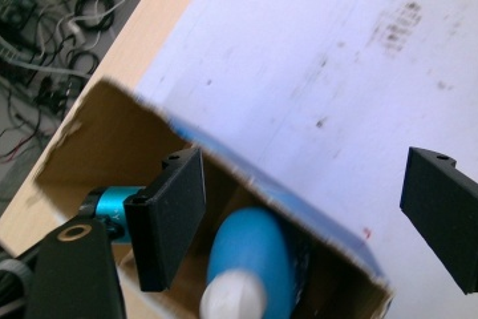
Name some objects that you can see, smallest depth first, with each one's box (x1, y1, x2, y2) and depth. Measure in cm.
- blue bottle: [200, 207, 309, 319], 17.0 cm
- black cable: [74, 0, 114, 32], 122.0 cm
- black cable: [66, 51, 100, 74], 122.6 cm
- black cable: [5, 85, 24, 125], 125.4 cm

